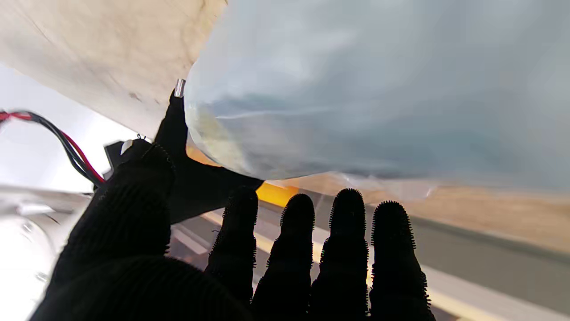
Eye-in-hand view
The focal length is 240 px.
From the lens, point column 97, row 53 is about 0.310 m away.
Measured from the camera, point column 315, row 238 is 0.540 m away.
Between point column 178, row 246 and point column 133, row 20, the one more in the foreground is point column 133, row 20.
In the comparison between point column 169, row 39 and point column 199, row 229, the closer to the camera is point column 169, row 39.
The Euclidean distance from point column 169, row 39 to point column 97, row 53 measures 0.169 m.
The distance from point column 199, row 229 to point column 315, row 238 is 0.425 m.
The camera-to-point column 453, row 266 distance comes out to 0.390 m.
